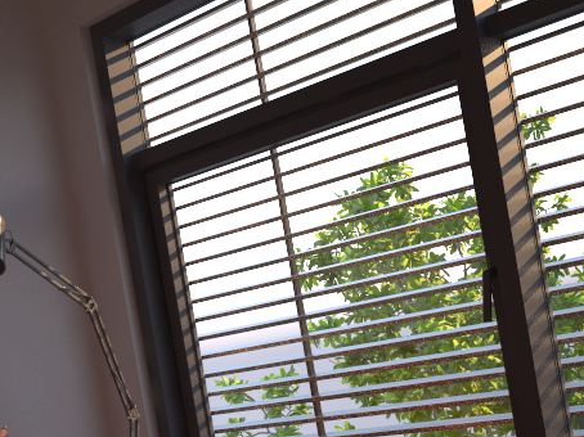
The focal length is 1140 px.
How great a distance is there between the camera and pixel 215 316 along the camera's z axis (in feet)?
13.5

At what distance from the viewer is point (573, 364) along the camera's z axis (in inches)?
129

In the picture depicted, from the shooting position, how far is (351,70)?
3.66 metres

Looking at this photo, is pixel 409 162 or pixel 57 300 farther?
pixel 57 300

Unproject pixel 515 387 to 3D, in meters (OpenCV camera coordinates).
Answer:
(0.64, 0.49, 3.33)

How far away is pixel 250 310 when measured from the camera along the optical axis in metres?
4.02

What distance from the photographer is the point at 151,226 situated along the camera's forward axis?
4.27 meters

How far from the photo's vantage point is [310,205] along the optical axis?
3851mm

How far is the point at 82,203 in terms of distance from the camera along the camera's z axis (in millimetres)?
4307

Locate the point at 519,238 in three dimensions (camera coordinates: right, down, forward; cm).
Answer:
(63, 6, 328)

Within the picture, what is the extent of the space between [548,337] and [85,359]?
1.75m

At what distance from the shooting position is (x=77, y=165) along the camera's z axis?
14.2 feet

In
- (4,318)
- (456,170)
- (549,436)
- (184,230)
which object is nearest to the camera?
(549,436)

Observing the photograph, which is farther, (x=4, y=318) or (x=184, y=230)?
(x=184, y=230)

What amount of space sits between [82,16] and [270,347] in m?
1.41

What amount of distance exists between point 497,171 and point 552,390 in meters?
0.63

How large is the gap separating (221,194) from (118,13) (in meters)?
0.77

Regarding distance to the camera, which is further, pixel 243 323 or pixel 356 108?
pixel 243 323

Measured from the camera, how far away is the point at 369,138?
370 cm

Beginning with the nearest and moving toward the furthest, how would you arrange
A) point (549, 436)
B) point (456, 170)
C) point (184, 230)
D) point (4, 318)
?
point (549, 436) < point (456, 170) < point (4, 318) < point (184, 230)

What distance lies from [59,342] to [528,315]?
1.75 metres

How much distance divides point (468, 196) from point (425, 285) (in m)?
0.31

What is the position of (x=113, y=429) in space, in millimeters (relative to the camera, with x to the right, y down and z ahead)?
(-672, 797, 4233)
